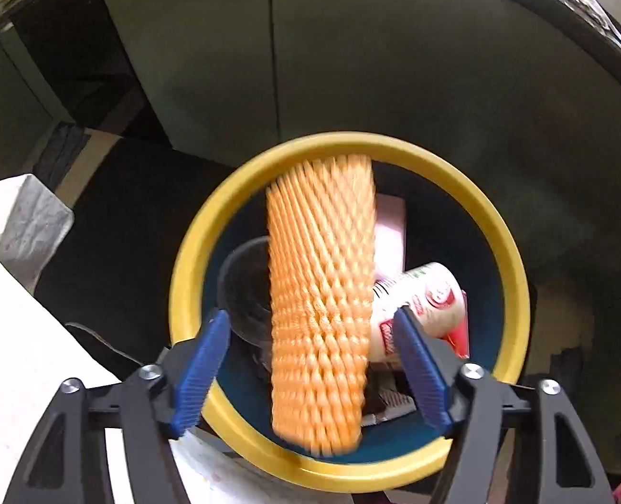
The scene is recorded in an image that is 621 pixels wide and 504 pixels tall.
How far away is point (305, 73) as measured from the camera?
16.90 inches

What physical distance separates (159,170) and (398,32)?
2.906 ft

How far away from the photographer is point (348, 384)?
0.390 feet

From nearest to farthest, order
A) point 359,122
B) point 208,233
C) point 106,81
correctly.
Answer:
1. point 208,233
2. point 359,122
3. point 106,81

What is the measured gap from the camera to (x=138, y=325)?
29.48 inches

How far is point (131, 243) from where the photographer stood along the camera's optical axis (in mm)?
828

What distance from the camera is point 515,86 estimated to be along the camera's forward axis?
28.5cm

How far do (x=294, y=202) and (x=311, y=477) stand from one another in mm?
155

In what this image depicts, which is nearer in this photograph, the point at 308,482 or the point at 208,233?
the point at 308,482

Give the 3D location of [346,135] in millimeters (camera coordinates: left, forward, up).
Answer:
(-25, 194, 82)

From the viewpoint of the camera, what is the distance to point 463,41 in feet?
0.88

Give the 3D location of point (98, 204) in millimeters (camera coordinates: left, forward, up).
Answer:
(786, 871, 170)

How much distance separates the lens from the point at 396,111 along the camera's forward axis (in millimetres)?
439

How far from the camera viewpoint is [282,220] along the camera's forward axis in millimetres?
166

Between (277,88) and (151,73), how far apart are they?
34.3 cm

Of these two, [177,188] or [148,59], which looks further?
[177,188]

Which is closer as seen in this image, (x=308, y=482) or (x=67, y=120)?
(x=308, y=482)

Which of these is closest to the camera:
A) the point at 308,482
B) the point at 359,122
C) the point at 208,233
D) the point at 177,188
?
the point at 308,482

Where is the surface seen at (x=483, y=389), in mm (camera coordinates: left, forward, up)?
(-47, 64, -38)

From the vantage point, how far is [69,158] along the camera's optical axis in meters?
0.94

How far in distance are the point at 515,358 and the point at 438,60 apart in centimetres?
37.4

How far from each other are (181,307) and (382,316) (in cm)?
11.4

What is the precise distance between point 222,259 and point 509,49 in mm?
411
